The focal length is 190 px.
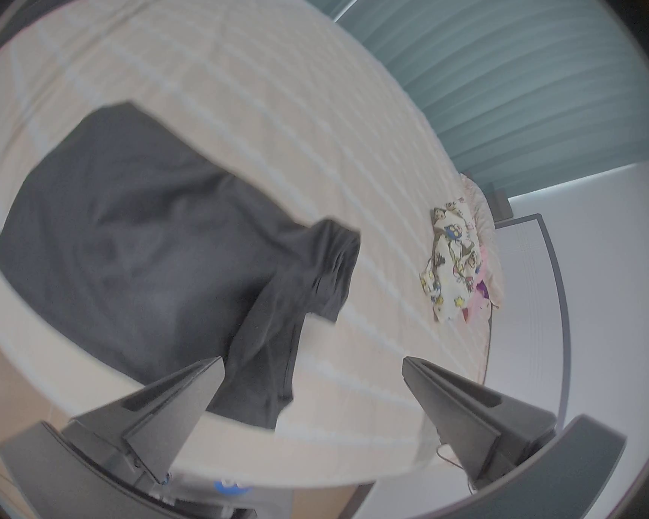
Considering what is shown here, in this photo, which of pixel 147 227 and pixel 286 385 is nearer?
pixel 147 227

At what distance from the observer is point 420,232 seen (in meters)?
0.42

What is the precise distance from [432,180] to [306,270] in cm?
61.0

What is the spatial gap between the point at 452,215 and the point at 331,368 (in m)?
0.47

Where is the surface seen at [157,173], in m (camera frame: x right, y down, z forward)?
(-0.130, -0.070, 0.115)

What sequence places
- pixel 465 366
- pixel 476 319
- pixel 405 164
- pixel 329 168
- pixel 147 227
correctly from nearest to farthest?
1. pixel 147 227
2. pixel 329 168
3. pixel 405 164
4. pixel 465 366
5. pixel 476 319

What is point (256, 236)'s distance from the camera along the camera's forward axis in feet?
0.52

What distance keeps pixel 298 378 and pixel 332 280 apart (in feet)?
0.36

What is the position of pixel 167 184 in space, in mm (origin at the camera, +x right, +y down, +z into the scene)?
(-120, -60, 118)

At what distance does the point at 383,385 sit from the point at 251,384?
8.54 inches

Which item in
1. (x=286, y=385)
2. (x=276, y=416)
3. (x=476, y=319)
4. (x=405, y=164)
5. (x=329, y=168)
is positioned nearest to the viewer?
(x=276, y=416)

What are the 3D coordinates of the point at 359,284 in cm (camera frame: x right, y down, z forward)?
(4.8, 3.4, 26.1)

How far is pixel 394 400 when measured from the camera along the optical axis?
273 mm

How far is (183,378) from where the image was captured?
0.06 meters

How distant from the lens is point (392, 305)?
0.30 meters

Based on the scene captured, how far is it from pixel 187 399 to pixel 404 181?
1.649 ft

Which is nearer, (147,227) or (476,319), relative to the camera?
(147,227)

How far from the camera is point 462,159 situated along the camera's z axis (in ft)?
4.07

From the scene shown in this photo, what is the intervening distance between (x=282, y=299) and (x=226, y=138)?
18.3 cm

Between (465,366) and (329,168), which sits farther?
(465,366)

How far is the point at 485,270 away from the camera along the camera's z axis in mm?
514

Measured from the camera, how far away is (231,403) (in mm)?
123

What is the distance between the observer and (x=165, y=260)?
110mm
